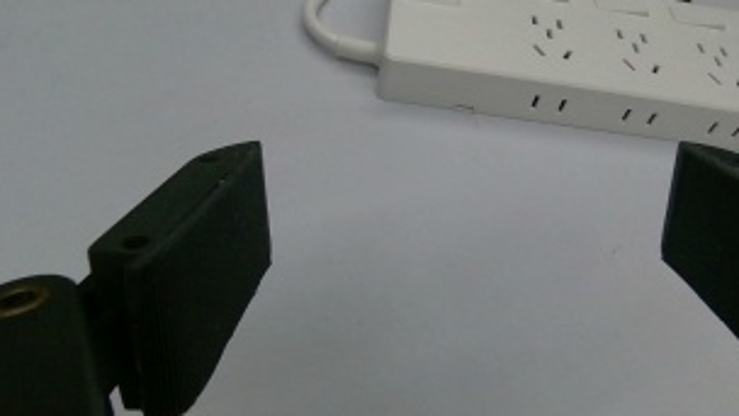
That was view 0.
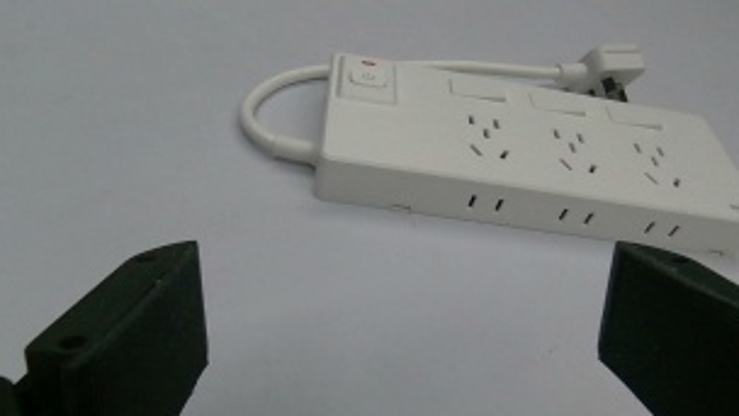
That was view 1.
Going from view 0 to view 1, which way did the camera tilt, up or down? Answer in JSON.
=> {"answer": "up"}
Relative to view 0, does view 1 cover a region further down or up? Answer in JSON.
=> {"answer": "up"}
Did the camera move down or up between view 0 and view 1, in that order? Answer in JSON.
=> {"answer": "up"}
